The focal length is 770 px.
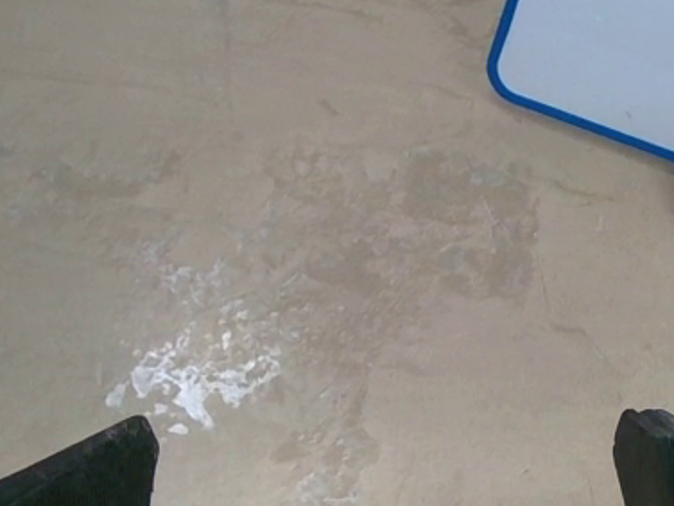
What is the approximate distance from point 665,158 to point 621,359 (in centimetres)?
11.5

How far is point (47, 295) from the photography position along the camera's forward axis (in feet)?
1.25

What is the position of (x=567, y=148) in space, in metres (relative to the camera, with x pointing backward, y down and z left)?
(-0.418, -0.058, -0.128)

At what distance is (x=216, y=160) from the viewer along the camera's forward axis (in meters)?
0.41

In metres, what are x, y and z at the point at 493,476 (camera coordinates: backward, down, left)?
(-0.348, 0.104, -0.073)

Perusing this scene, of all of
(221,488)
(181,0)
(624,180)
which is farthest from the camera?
(181,0)

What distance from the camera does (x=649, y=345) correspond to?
0.37 meters

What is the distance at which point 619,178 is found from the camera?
16.19 inches

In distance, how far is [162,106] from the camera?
16.65 inches

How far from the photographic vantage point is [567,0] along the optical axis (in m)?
0.36

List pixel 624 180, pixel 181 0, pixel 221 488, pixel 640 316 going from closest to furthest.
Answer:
pixel 221 488
pixel 640 316
pixel 624 180
pixel 181 0

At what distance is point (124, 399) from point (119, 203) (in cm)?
9.9

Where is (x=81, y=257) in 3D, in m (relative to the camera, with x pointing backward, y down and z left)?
(-0.389, 0.003, 0.121)

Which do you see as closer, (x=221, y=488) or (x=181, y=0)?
(x=221, y=488)

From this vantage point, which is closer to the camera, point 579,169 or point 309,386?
point 309,386

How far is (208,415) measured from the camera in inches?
14.13

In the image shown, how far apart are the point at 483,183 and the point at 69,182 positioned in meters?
0.21

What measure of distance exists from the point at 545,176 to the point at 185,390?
21.6 cm

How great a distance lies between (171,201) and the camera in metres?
0.40

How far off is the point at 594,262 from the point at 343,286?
0.13m

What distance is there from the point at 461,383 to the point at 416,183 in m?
0.11

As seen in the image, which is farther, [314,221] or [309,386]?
[314,221]

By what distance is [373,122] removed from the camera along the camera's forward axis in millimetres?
422
